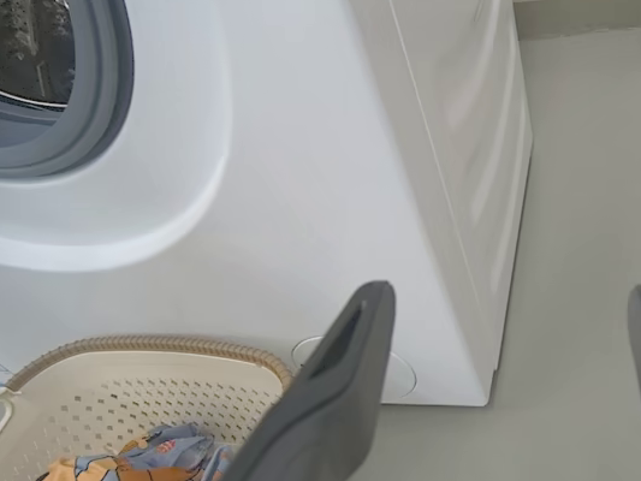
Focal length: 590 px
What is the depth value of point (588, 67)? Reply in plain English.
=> The camera is 33.7 in from point (588, 67).
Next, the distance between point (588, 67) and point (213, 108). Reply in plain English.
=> 27.7 in or so.
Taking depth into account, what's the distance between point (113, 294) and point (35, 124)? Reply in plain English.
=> About 5.6 in apart.
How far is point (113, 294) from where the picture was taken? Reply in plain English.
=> I'd say 21.0 in.
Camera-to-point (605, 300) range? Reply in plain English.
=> About 21.4 in.
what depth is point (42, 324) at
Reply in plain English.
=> 23.9 in, roughly.
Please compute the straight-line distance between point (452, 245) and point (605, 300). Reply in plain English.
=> About 9.2 in apart.
